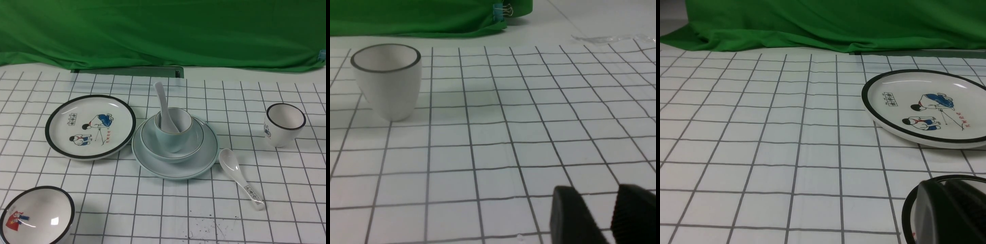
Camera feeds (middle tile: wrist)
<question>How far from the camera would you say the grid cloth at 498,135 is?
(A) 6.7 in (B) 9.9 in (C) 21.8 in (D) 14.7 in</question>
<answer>(D) 14.7 in</answer>
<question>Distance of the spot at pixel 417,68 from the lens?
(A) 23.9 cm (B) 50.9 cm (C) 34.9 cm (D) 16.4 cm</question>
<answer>(C) 34.9 cm</answer>
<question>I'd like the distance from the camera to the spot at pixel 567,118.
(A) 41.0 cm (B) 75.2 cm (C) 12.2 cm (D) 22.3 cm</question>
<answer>(A) 41.0 cm</answer>
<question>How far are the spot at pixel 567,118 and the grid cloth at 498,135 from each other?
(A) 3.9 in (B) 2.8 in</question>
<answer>(A) 3.9 in</answer>
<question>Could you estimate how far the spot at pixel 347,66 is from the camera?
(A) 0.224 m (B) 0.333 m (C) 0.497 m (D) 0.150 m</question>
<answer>(C) 0.497 m</answer>
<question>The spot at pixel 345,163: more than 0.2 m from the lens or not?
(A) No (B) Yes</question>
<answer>(B) Yes</answer>
